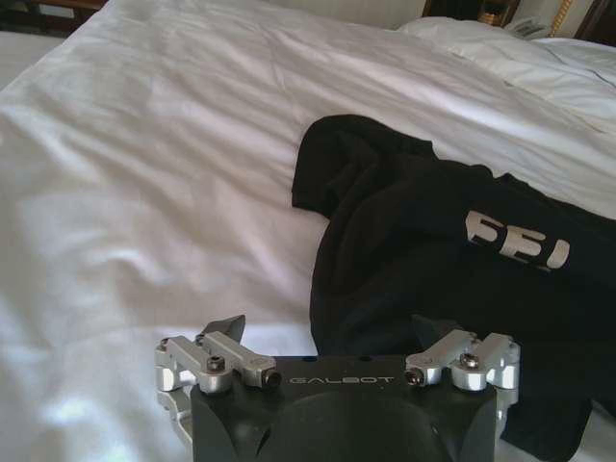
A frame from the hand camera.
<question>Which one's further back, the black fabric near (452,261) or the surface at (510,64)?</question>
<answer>The surface at (510,64)</answer>
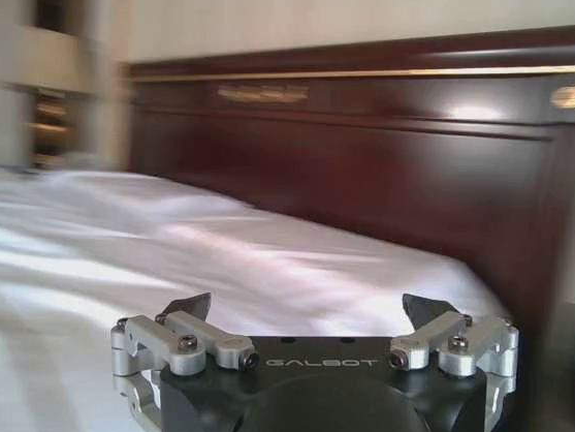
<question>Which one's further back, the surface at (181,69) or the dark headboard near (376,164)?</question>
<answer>The surface at (181,69)</answer>
